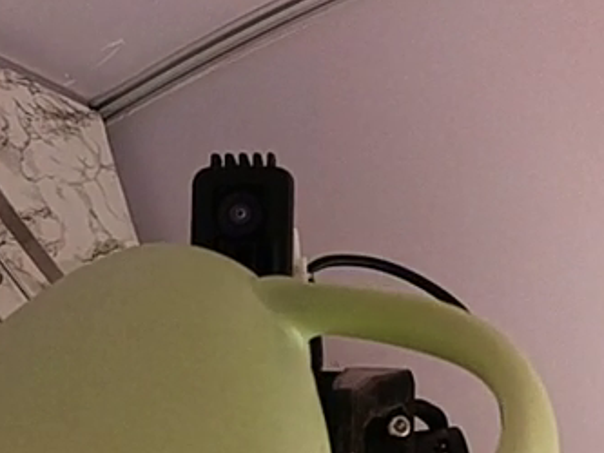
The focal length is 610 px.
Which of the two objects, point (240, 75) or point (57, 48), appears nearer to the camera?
point (57, 48)

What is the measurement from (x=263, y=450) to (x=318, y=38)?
76.1 cm

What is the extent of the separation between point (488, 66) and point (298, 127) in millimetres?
254

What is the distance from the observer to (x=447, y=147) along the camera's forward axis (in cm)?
72.5

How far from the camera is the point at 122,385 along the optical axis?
0.076 meters

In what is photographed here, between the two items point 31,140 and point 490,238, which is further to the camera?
point 490,238

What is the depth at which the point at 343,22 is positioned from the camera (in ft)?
2.558

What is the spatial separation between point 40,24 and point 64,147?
0.148m

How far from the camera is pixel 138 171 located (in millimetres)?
830

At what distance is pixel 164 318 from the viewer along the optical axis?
91 mm

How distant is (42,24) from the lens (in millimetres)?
625

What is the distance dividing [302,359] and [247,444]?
2.8cm

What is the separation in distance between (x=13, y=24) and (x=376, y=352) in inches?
22.16

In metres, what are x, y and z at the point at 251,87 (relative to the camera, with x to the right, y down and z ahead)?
(-0.067, -0.185, 0.801)

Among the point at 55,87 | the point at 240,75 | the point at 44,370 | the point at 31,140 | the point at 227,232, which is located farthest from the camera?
the point at 240,75

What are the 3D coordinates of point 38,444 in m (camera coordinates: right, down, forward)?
(-0.032, 0.026, 0.065)

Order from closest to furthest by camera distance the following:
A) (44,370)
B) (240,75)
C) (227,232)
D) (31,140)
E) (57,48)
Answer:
(44,370), (227,232), (31,140), (57,48), (240,75)

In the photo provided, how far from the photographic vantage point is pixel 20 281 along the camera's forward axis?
0.509 metres

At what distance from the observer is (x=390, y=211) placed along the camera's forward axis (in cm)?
73.3

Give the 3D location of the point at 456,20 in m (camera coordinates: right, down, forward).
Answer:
(0.196, -0.266, 0.741)

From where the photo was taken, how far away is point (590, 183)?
0.676 metres

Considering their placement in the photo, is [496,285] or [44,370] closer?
[44,370]

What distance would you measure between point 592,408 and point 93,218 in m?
0.627
